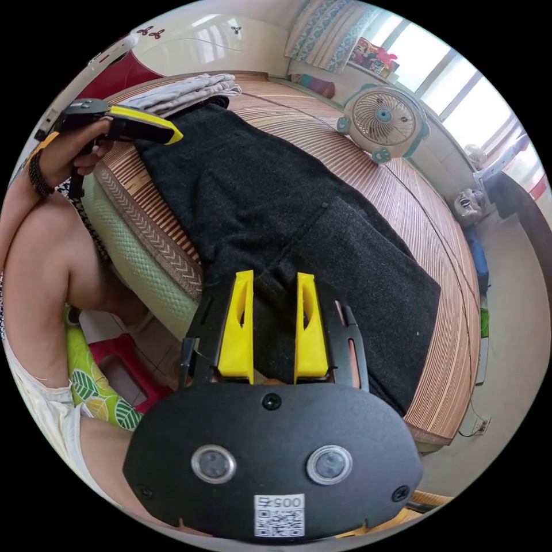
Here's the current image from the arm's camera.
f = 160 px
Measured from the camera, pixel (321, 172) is 27.1 centimetres away.
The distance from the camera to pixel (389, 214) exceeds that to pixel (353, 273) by 10.8 centimetres.
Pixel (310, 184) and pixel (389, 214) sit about 22.0 centimetres from each other.
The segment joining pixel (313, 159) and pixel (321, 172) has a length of 3.5 centimetres.
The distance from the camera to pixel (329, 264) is 20.1 centimetres.
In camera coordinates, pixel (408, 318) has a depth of 21.6 centimetres.
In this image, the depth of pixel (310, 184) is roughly 25.5 centimetres.
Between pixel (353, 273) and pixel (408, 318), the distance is 13.9 centimetres.
